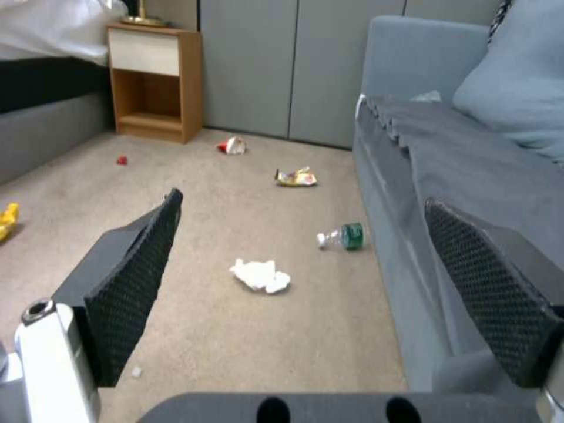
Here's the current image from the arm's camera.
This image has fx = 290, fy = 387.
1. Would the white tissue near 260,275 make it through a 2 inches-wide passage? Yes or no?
no
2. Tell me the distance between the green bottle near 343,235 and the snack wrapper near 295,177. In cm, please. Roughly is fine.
43
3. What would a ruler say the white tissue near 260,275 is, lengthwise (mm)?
148
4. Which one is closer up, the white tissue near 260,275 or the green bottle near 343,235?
white tissue
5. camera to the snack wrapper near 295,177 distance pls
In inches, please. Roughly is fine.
50
